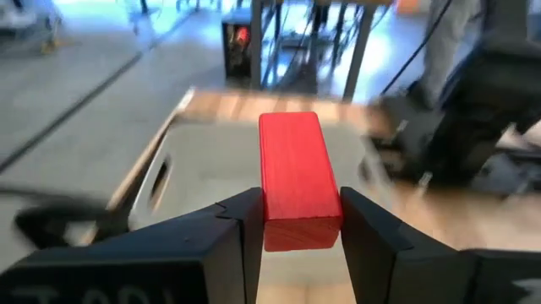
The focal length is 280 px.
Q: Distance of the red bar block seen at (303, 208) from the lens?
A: Looks like 9.8 centimeters.
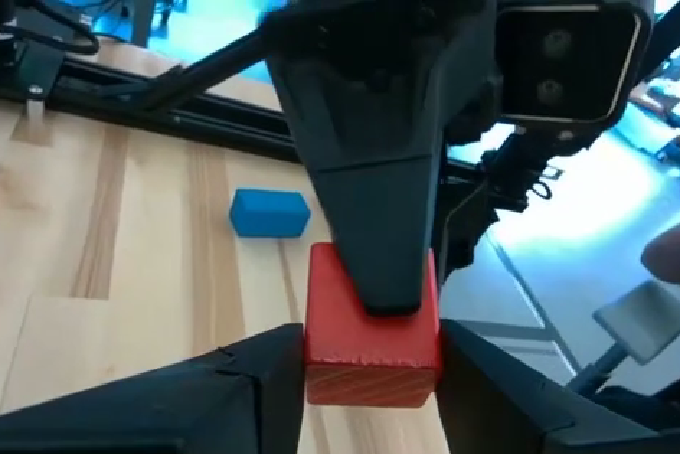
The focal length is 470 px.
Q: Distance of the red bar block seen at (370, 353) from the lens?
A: Looks like 9.7 centimeters.
